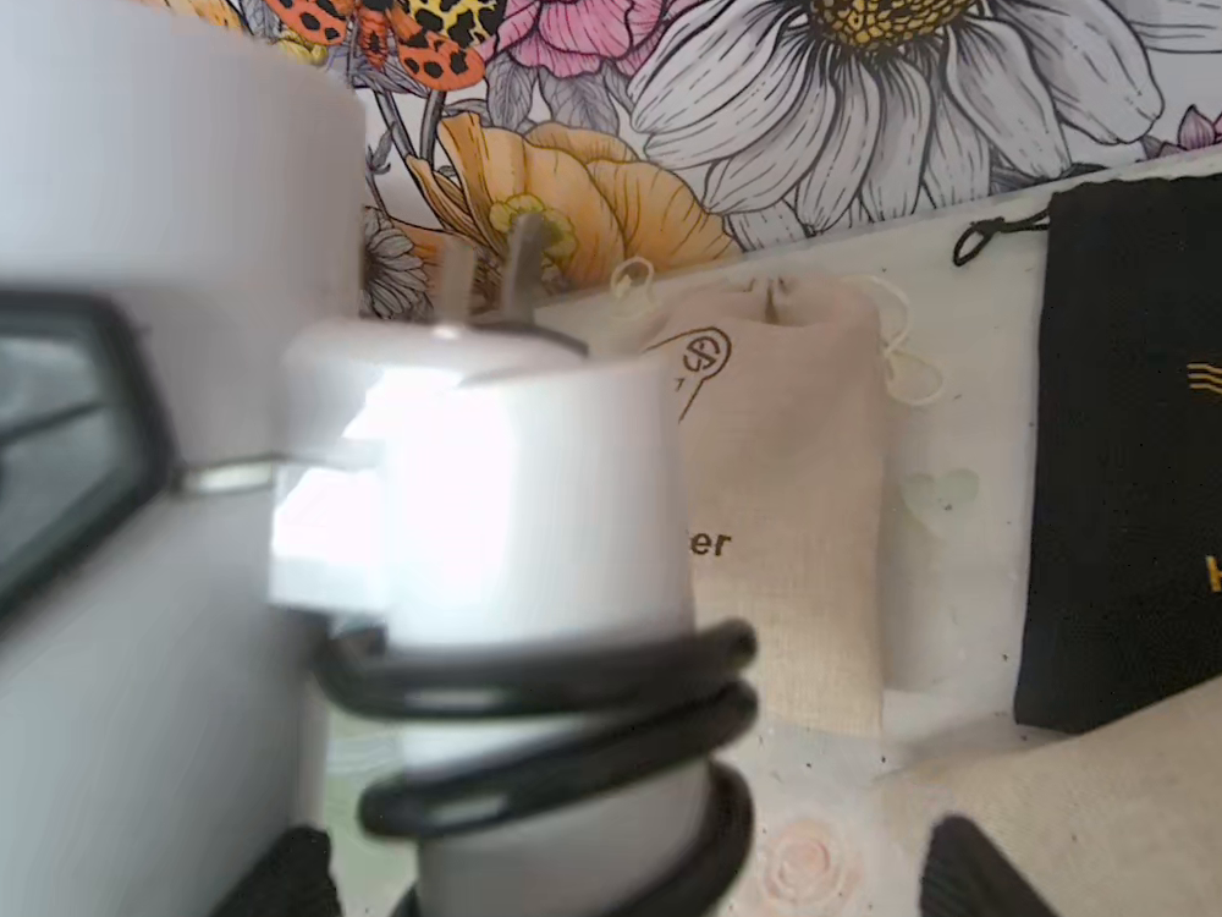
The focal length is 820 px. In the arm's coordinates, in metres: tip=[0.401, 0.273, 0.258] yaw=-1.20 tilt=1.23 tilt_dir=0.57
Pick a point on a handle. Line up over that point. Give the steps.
Handle: at (530, 487)
Where the gripper would land: (622, 861)
Error right in the image ≈ 0.011 m (as if seen from straight overhead; perspective puts the point's pixel left of the landing spot)
Error up in the image ≈ 0.022 m
Image right, in the arm's axes = (cos(yaw), sin(yaw)) = (cos(-1.20), sin(-1.20)) = (0.362, -0.932)
Image up, in the arm's axes = (-sin(yaw), cos(yaw)) = (0.932, 0.362)
Move = error right * image right + error up * image up = 0.011 * (0.362, -0.932) + 0.022 * (0.932, 0.362) = (0.024, -0.002) m
New position = tip + move = (0.401, 0.273) + (0.024, -0.002) = (0.425, 0.271) m
Distance to move = sqrt(0.024^2 + (-0.002)^2) = 0.024 m
Lined up before the move (within 0.02 m)? 0.024 >= 0.02, so no
